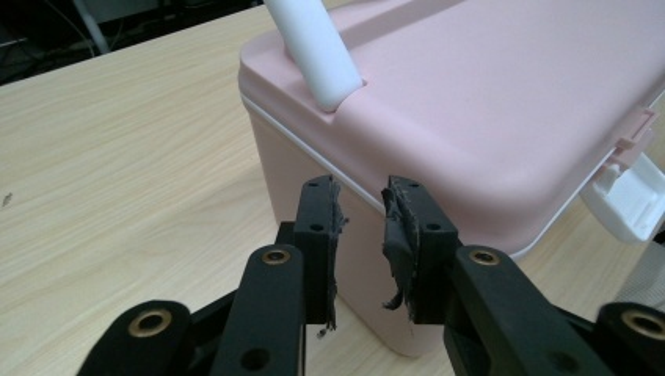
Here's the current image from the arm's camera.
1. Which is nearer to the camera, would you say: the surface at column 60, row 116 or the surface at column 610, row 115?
surface at column 610, row 115
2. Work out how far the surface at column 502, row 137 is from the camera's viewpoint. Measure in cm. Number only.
11.5
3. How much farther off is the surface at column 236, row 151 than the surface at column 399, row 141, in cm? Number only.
22.0
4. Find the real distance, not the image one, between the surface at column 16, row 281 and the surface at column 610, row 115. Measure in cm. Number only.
36.7
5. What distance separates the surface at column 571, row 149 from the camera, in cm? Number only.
11.4
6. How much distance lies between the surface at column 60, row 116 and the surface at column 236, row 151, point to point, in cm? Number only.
21.3
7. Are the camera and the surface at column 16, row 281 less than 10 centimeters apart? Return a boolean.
False
